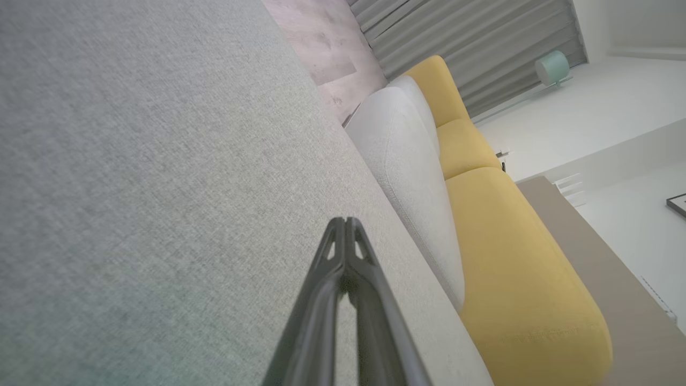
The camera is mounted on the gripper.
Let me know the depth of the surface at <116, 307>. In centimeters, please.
9.4cm or so.
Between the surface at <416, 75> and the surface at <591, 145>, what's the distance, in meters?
Looks like 1.600m.
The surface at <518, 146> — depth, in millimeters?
Maybe 2148mm.
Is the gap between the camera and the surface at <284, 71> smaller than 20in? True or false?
true
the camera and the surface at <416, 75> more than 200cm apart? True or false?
true
